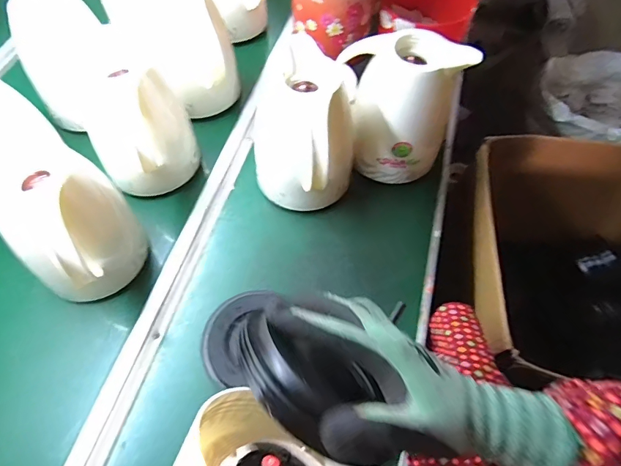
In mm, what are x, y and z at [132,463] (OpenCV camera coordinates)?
(-214, 278, 504)

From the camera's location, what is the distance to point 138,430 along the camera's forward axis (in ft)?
1.70

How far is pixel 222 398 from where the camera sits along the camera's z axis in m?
0.33

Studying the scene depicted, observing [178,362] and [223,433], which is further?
[178,362]

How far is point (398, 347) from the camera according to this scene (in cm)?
30.8

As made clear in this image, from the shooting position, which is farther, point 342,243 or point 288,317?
point 342,243

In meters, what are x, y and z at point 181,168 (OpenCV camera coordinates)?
(-0.210, -0.104, 0.685)

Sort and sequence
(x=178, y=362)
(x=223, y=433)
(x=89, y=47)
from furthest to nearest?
(x=89, y=47) → (x=178, y=362) → (x=223, y=433)

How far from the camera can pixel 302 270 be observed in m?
0.63

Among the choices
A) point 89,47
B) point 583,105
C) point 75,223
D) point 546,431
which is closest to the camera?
point 546,431

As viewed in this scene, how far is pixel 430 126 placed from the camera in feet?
2.13

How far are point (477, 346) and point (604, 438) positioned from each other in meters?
0.24

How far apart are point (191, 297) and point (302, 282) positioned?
0.16 meters

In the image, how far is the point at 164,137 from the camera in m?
0.62

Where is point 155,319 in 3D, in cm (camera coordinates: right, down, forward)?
(-22.0, 12.3, 59.4)

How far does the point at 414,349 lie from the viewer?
31.4 centimetres

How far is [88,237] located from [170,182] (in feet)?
0.70

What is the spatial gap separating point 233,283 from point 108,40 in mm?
493

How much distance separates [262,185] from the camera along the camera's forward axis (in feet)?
2.28

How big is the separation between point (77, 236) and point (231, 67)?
0.44m

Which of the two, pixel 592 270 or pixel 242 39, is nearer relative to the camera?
pixel 242 39

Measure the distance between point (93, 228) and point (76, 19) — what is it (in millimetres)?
422

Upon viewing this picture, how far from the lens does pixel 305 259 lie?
64.1 cm
